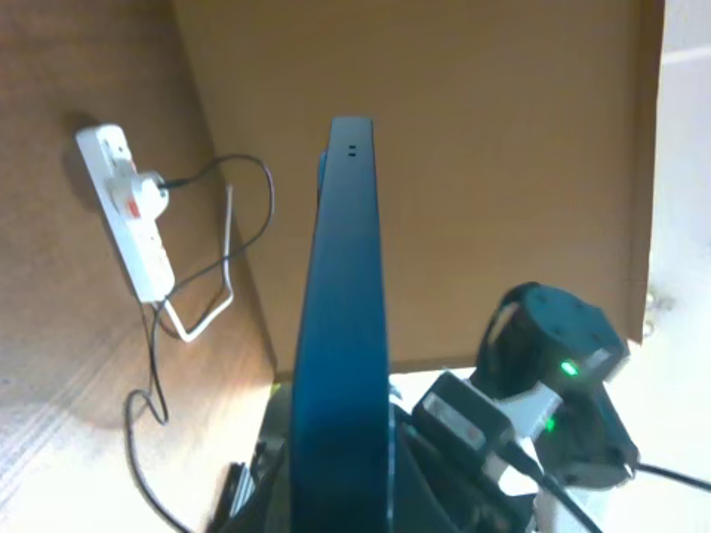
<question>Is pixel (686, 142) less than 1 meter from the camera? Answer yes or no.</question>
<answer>no</answer>
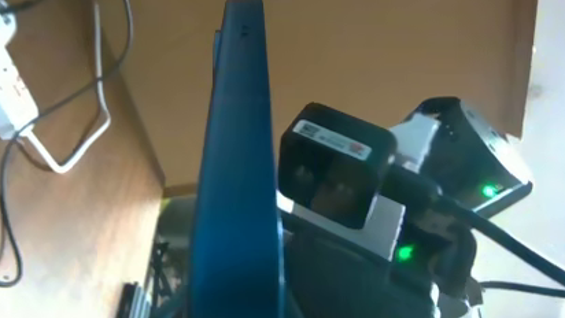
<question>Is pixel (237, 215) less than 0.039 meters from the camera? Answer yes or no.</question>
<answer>no</answer>
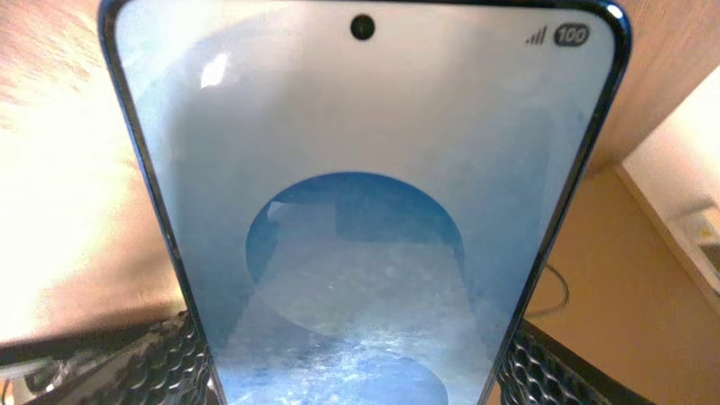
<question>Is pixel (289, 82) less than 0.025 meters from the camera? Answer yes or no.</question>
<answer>no</answer>
